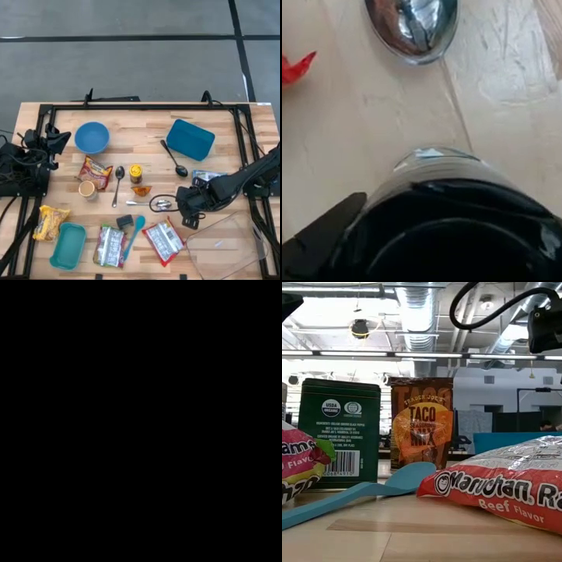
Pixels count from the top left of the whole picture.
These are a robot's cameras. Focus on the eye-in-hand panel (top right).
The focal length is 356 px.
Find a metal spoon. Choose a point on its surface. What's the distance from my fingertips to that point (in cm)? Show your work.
Where the fingertips would meet: at (439, 211), depth ≈ 10.9 cm
Metal spoon: at (409, 7), depth ≈ 13.4 cm
Forward = object depth − fingertip depth = 13.4 − 10.9 = 2.5 cm
Right of the fingertips ≈ -0.8 cm
Down from the fingertips ≈ -7.3 cm
Distance = √(forward² + right² + down²) = √(2.5² + (-0.8)² + (-7.3)²) = 7.8 cm
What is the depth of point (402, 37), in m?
0.14
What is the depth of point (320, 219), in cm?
8.6
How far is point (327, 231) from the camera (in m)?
0.08
